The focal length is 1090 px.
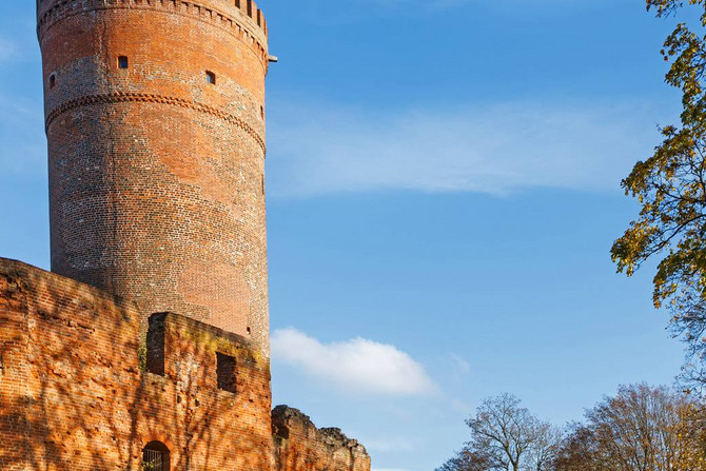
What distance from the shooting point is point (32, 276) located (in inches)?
661

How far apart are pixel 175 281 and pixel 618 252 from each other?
15035 mm

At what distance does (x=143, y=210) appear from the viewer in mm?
26088

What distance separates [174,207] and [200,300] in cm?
232

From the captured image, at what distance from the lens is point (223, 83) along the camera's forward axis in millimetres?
27885

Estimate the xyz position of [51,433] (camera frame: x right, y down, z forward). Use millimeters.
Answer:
(-4552, 2983, 16969)

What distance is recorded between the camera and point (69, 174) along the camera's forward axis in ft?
87.7

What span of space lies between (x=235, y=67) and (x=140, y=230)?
521 cm

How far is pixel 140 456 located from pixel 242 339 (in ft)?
13.3

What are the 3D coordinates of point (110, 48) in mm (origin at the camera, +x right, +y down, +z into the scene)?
(-5880, -4552, 26669)

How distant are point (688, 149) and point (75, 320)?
33.1 feet

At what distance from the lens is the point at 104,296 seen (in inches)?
727

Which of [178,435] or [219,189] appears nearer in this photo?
[178,435]

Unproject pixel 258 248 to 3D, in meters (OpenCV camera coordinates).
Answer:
(-2.41, 0.31, 28.37)

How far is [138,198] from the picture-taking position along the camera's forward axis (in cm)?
2614

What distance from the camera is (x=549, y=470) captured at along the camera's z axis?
48.7 metres

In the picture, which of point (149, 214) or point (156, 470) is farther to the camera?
point (149, 214)

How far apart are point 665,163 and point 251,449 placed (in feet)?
39.7

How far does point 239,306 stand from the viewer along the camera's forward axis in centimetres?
2718

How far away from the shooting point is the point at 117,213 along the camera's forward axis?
26095 millimetres

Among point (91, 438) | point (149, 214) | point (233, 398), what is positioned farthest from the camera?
point (149, 214)

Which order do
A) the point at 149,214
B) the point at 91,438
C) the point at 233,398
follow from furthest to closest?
1. the point at 149,214
2. the point at 233,398
3. the point at 91,438
